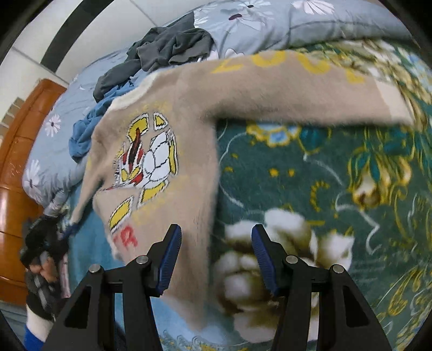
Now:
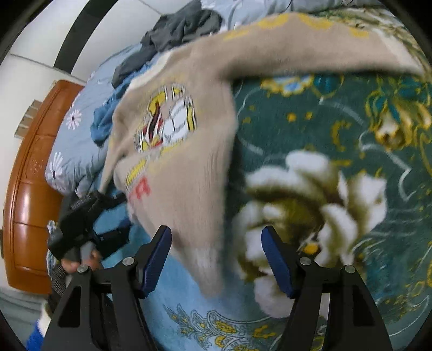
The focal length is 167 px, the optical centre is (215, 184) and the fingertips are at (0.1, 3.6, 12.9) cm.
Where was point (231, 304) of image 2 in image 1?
[214, 332]
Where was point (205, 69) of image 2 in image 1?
[190, 105]
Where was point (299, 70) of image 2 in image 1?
[288, 120]
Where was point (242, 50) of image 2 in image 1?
[231, 89]
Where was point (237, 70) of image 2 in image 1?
[223, 111]
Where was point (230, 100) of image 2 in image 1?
[213, 145]
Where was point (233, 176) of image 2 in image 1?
[214, 226]
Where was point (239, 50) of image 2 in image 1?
[228, 89]
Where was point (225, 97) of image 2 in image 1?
[209, 141]
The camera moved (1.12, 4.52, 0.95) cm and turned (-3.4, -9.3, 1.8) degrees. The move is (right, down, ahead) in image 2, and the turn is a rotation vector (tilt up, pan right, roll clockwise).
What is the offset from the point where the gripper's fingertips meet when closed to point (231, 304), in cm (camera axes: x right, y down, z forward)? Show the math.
Same point in image 1: (214, 332)
Lens distortion: too large to triangulate
Estimated depth ≈ 14.7 cm
Right of the camera ≈ 1.8 cm
Down from the camera ≈ 13.1 cm
Offset = (right, down, depth) - fingertips = (1.8, 13.1, 14.7) - (0.1, 3.6, 12.9) = (1.7, 9.5, 1.8) cm
Would closing now pinch that exact spot? no
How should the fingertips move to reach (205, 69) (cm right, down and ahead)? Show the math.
Same point in image 1: (190, 105)
Lens distortion: too large to triangulate
Estimated depth ≈ 19.5 cm
Right of the camera ≈ -1.4 cm
Down from the camera ≈ -16.4 cm
Offset = (right, down, depth) - fingertips = (-1.4, -16.4, 19.5) - (0.1, 3.6, 12.9) = (-1.5, -20.0, 6.6) cm
Would closing now pinch that exact spot? no
